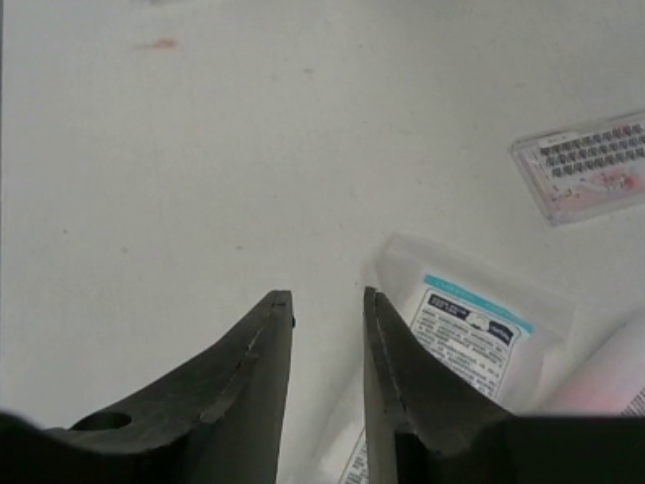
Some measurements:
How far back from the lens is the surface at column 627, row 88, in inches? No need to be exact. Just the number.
18
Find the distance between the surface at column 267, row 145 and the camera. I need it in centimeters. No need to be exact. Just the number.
42
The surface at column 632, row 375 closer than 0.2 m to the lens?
No
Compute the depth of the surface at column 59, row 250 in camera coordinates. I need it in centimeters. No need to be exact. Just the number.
38
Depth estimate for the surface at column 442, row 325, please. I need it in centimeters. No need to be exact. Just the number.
31
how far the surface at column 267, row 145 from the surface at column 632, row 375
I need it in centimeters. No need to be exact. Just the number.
25
